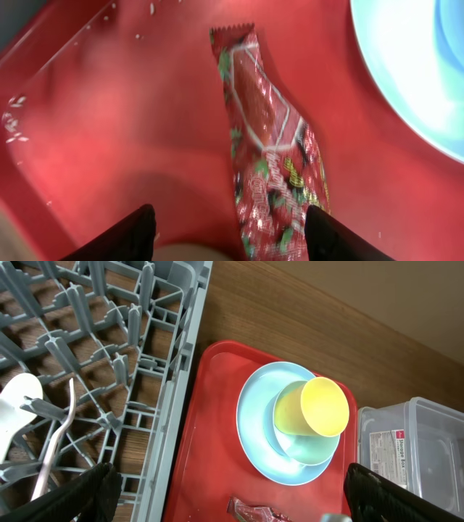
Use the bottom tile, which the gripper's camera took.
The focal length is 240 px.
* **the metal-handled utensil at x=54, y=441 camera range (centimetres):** 22.1
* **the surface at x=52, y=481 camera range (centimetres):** 23.5
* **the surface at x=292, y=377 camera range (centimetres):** 38.7
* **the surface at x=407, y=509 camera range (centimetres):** 6.2
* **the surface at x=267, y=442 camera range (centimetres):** 34.7
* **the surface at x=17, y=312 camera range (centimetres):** 26.2
